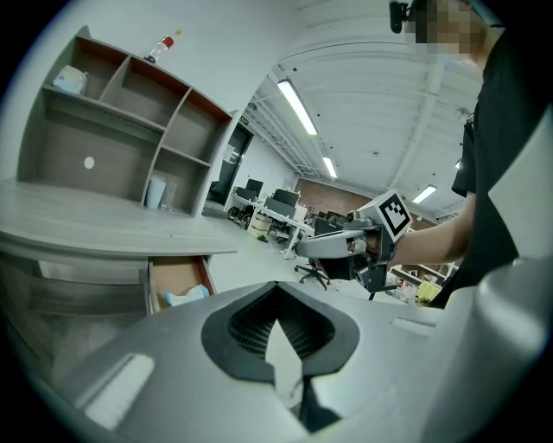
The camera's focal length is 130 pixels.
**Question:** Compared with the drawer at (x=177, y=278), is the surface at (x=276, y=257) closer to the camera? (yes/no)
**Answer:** No.

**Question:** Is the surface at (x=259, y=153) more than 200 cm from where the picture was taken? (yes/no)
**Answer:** Yes.

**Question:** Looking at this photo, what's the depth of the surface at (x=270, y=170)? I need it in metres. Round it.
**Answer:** 4.54 m.

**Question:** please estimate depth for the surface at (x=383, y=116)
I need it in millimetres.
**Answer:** 1435 mm.

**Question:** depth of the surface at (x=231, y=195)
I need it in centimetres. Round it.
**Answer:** 373 cm.

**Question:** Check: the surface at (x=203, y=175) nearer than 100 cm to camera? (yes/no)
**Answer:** Yes.

